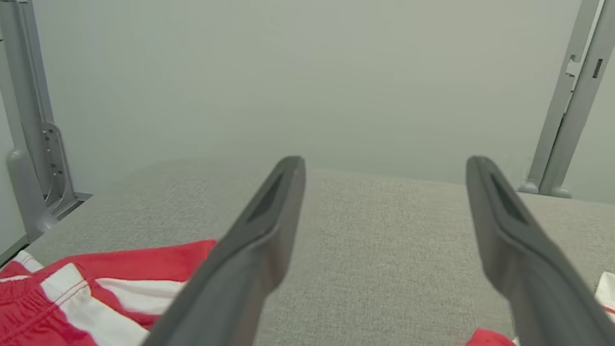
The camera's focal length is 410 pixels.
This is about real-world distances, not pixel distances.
The point at (x=521, y=80) lies at a distance from the point at (x=594, y=192) of about 28.9 cm.
From the viewpoint of this photo, the point at (x=594, y=192) is 74.6 cm away.
In camera coordinates, the point at (x=542, y=74) has a depth of 66.7 cm.
